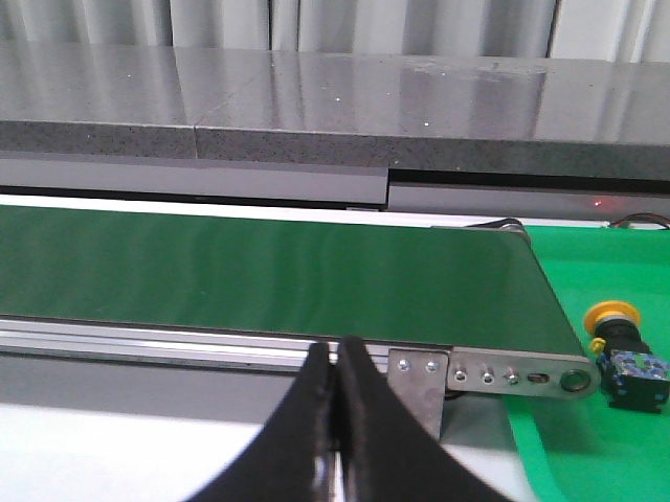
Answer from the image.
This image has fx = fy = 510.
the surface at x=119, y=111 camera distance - 63.2 cm
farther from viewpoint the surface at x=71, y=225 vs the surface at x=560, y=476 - the surface at x=71, y=225
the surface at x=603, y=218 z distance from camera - 60.6 cm
